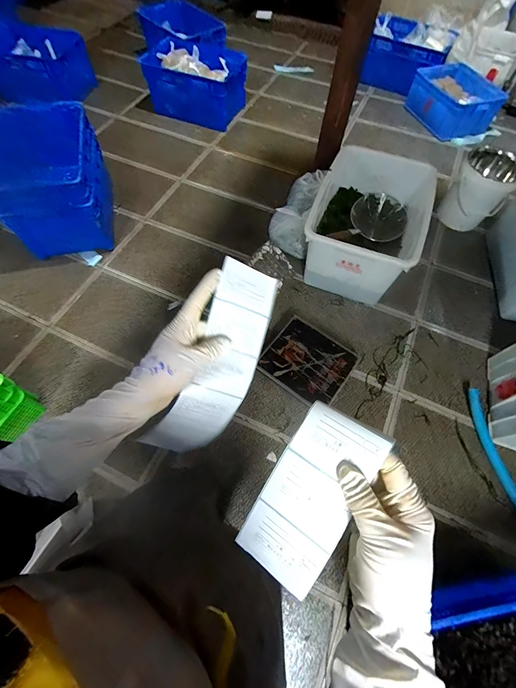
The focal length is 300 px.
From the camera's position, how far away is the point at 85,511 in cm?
53.3

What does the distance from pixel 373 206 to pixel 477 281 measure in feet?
2.20

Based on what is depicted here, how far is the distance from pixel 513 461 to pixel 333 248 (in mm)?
1152

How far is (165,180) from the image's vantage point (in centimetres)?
185.1

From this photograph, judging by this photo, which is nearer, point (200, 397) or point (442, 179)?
point (200, 397)

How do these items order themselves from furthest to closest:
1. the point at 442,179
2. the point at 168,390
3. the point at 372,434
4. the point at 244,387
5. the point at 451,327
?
1. the point at 442,179
2. the point at 451,327
3. the point at 244,387
4. the point at 168,390
5. the point at 372,434

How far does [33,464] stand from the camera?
0.27 m

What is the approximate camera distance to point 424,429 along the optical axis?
1.27m

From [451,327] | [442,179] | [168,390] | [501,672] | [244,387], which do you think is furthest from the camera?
[442,179]

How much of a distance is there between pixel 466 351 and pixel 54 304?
6.636 ft

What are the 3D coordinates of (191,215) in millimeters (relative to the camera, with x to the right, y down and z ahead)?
(-403, -782, 1815)

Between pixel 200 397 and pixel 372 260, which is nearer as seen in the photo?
pixel 200 397

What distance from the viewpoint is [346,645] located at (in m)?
0.24

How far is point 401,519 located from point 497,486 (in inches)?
52.68

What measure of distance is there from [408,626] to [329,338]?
1.15m

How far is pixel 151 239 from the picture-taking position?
5.459 ft

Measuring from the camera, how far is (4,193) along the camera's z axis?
4.377 ft

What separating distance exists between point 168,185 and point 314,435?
2.00 m

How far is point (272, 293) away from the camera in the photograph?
0.37m

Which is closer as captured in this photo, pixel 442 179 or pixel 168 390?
pixel 168 390

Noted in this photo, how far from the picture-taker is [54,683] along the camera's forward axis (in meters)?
0.14

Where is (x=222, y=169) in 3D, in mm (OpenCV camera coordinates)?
(-224, -1096, 1875)

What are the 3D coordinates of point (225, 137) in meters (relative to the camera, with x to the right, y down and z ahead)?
(-0.229, -1.444, 2.091)
